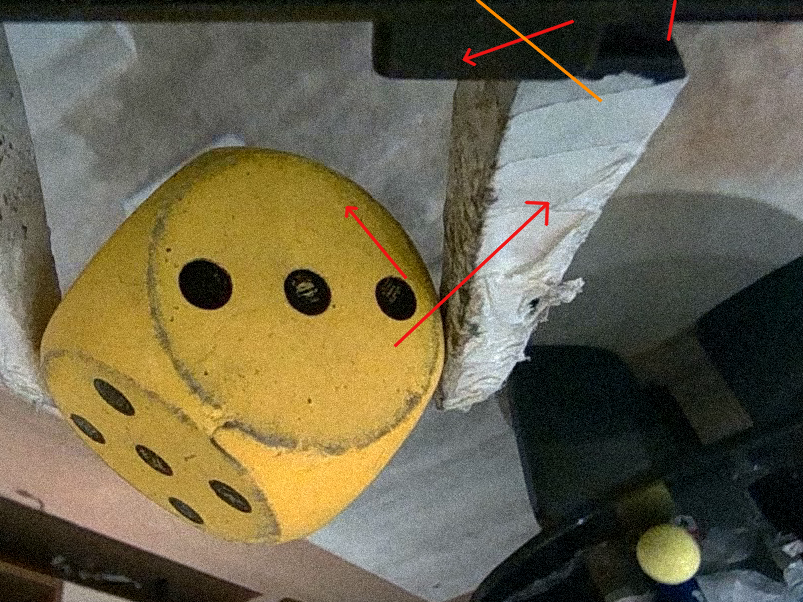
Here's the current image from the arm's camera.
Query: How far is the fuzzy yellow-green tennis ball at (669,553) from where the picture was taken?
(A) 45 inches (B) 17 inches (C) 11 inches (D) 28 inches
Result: (D)
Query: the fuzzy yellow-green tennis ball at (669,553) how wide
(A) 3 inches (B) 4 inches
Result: (A)
